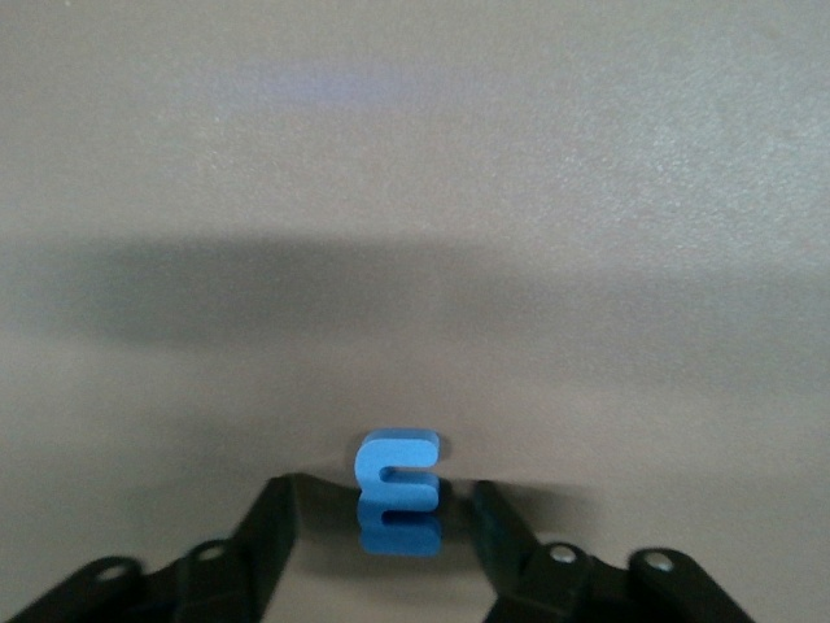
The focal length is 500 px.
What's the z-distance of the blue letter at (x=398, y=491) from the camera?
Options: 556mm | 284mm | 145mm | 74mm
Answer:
145mm
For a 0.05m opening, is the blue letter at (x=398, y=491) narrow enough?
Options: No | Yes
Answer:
Yes
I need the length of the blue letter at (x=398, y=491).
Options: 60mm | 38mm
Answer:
38mm
